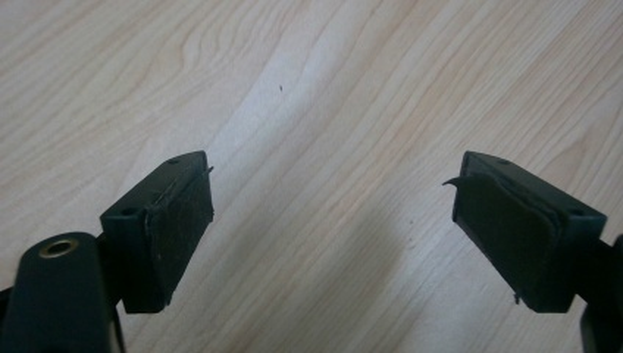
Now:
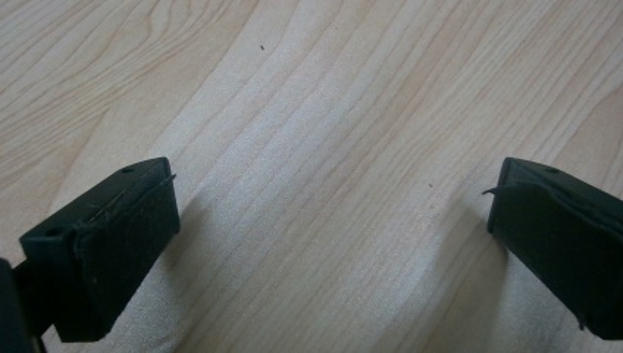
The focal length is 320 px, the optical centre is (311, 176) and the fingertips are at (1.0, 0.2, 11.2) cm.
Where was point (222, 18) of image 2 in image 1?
[246, 55]
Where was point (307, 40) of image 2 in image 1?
[321, 83]
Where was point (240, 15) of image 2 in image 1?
[262, 54]
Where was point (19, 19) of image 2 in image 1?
[65, 42]
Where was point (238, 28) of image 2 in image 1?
[260, 67]
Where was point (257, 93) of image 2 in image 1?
[275, 131]
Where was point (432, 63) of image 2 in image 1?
[424, 114]
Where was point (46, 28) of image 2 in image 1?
[89, 54]
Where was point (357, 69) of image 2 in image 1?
[361, 114]
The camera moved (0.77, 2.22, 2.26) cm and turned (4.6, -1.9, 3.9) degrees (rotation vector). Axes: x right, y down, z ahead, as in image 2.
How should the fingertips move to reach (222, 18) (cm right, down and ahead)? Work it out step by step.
Match in image 1: (246, 55)
Lens distortion: small
With the camera's turn undone = (246, 55) rotated by (-4.6, 1.9, -3.9) degrees = (252, 88)
Disparity in y = 88 − 18 = 70 px
Pixels from centre = 88 − 176 = -88 px
Depth = (focal length × move down − pixels from centre × move ahead) / disparity = (320 × 2.22 − (-88) × 2.26) / 70 = (710.4 − (-198.88)) / 70 = 909.28 / 70 = 13.0 cm
Right of the camera = (x − centre x) × depth / focal length = (222 − 311) × 13.0 / 320 = -3.6 cm
Down from the camera = (y − centre y) × depth / focal length = (18 − 176) × 13.0 / 320 = -6.4 cm
Offset = (right, down, depth) − fingertips = (-3.6, -6.4, 13.0) − (1.0, 0.2, 11.2) = (-4.6, -6.6, 1.8) cm
If I closed now, would that point be between the fingertips? no
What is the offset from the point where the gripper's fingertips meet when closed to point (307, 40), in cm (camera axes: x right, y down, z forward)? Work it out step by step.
Match in image 1: (321, 83)
Lens distortion: small
With the camera's turn undone = (321, 83) rotated by (-4.6, 1.9, -3.9) degrees = (326, 109)
Disparity in y = 109 − 40 = 69 px
Pixels from centre = 109 − 176 = -67 px
Depth = (focal length × move down − pixels from centre × move ahead) / disparity = (320 × 2.22 − (-67) × 2.26) / 69 = (710.4 − (-151.42)) / 69 = 861.82 / 69 = 12.5 cm
Right of the camera = (x − centre x) × depth / focal length = (307 − 311) × 12.5 / 320 = -0.2 cm
Down from the camera = (y − centre y) × depth / focal length = (40 − 176) × 12.5 / 320 = -5.3 cm
Offset = (right, down, depth) − fingertips = (-0.2, -5.3, 12.5) − (1.0, 0.2, 11.2) = (-1.2, -5.5, 1.3) cm
If I closed now, would that point be between the fingertips? no
